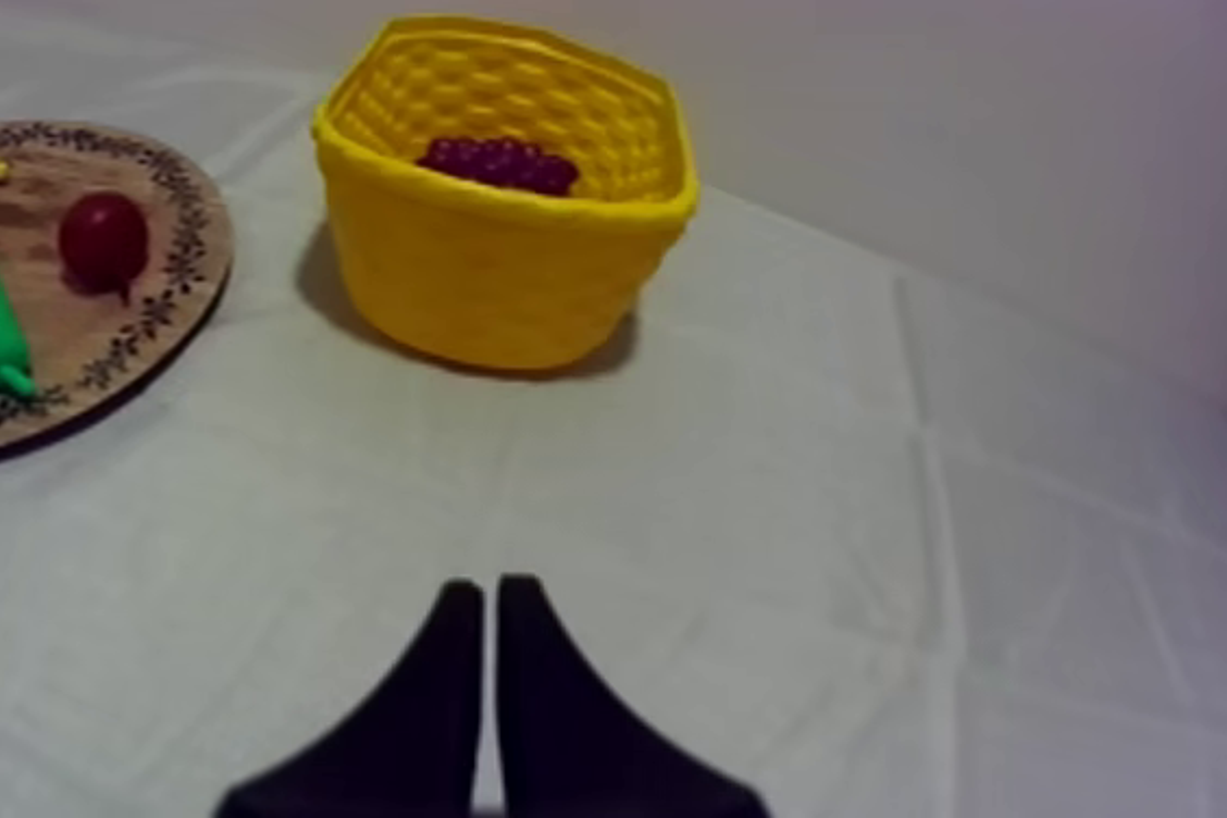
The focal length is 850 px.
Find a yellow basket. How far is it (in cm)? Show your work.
Location: (497, 273)
Endpoints: (314, 124), (661, 260)
Span in pixels = √((661 - 314)² + (260 - 124)²) = 373 px
True span ≈ 16.4 cm
Distance = focal length × true span / span in pixels = 850 × 16.4 / 373 = 37.4 cm
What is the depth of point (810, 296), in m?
0.54
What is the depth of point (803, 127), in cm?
58.5
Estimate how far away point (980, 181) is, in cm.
57.7
